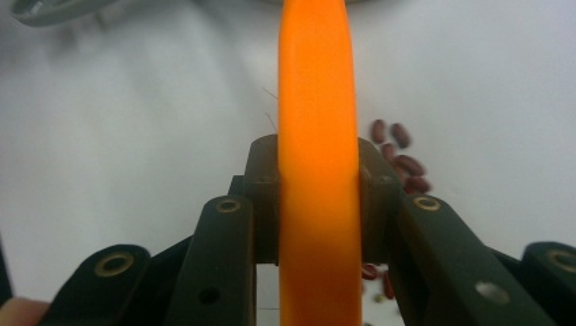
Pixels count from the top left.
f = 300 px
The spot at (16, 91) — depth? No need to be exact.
~20 cm
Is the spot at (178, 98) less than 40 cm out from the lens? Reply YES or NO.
YES
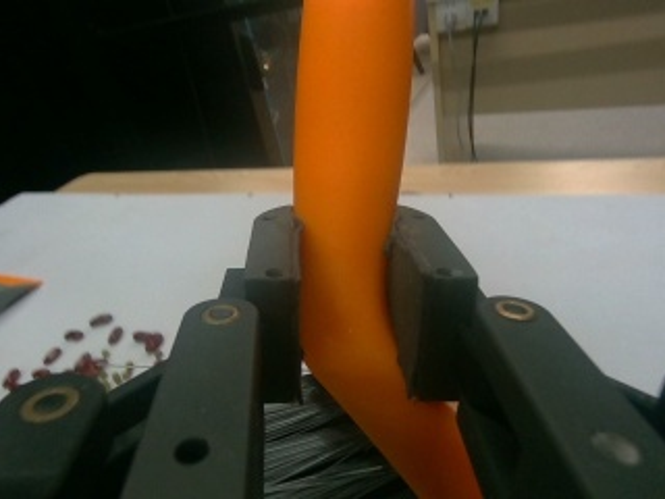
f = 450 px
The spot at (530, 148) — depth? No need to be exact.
~147 cm
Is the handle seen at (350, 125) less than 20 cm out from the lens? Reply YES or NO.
YES
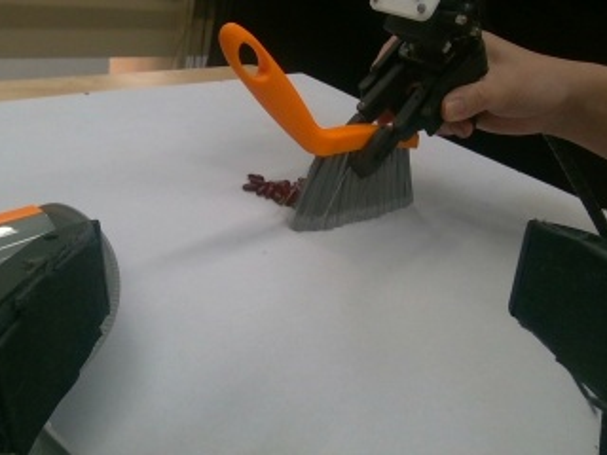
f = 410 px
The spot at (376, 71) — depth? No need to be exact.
~34 cm
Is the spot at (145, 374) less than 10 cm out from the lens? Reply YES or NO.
NO
